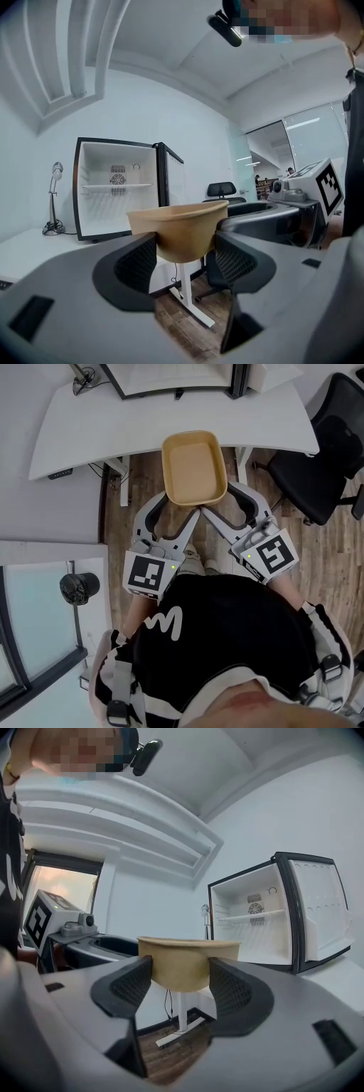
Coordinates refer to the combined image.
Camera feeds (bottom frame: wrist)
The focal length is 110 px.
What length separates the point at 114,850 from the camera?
809mm

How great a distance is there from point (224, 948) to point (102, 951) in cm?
13.3

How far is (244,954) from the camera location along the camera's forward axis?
62.0 centimetres

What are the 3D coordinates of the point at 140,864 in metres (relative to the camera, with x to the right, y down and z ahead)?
(-0.415, -0.448, 0.983)

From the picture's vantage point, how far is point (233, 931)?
71.0 cm

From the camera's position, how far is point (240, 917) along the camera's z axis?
529 millimetres

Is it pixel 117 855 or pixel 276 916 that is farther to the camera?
pixel 117 855

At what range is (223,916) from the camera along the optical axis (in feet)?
2.199

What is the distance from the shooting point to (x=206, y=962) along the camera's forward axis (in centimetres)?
9.1

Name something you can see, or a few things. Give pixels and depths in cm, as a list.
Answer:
- container (185, 959): 8.8 cm
- fridge (261, 921): 57.0 cm

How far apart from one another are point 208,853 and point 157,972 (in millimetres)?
1360

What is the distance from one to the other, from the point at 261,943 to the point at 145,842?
1.379 m

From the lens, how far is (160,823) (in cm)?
80.6

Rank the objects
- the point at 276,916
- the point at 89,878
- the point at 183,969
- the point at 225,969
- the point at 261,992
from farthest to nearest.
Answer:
the point at 89,878 → the point at 276,916 → the point at 183,969 → the point at 225,969 → the point at 261,992

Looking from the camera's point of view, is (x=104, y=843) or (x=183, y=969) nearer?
(x=183, y=969)

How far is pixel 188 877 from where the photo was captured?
4.381 ft

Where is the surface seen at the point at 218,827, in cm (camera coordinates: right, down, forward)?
(44.5, -99.9, 107.7)

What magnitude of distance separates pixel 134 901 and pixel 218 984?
0.943 meters
